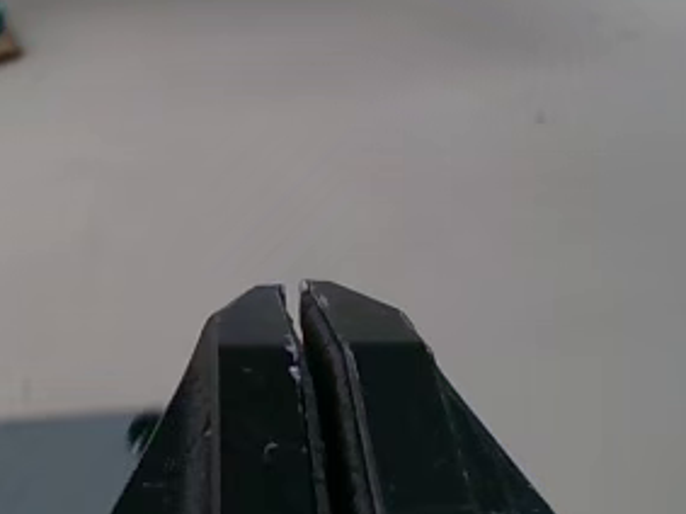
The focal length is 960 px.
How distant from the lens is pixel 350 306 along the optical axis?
0.268ft

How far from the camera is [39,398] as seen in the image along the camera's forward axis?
7.59 inches

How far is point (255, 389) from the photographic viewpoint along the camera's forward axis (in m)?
0.073

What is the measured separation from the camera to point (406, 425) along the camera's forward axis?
7.0 centimetres

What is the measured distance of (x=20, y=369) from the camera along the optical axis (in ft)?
0.645

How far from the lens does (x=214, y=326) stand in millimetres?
79
